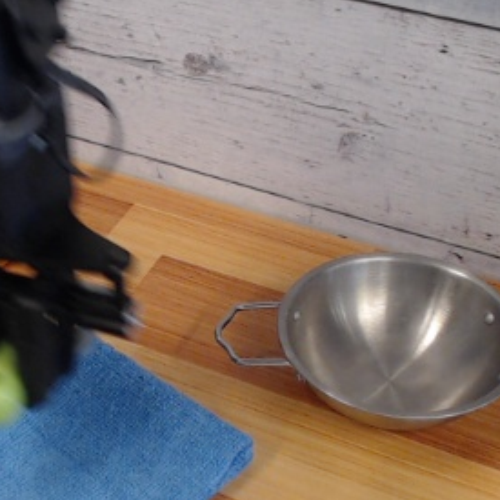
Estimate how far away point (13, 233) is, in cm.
36.7
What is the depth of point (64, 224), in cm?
38.3
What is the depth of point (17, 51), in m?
0.334
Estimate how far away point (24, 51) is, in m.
0.333
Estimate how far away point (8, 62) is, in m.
0.341
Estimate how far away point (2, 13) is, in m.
0.333
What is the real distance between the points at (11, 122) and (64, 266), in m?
0.050
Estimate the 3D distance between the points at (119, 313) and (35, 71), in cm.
8.3
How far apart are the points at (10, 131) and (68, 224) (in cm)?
4.8
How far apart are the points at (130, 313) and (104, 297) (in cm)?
1.1
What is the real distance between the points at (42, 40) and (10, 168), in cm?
4.1
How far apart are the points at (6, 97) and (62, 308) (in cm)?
7.6
